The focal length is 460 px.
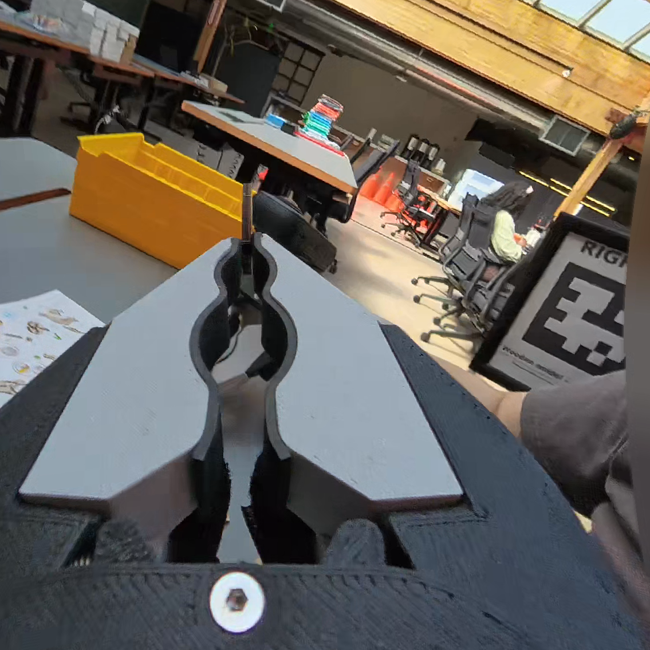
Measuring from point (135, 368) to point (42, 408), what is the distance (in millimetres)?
17

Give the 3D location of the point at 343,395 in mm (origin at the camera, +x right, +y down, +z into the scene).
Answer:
(2, 12, 83)

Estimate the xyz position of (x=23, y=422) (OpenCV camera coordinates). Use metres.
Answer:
(-0.050, 0.016, 0.070)

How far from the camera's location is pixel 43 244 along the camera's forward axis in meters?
0.466

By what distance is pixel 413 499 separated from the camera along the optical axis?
2.74 inches

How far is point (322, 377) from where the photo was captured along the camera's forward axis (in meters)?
0.086

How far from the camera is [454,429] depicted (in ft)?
0.263

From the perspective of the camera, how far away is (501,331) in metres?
0.884

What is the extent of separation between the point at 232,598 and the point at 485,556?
3.2cm

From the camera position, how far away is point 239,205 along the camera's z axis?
2.423 feet

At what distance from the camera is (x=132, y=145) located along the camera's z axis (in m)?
0.668

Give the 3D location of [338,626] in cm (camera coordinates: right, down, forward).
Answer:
(0.1, 3.1, 5.2)

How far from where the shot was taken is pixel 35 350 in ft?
1.079

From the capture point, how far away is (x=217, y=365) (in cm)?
35.9
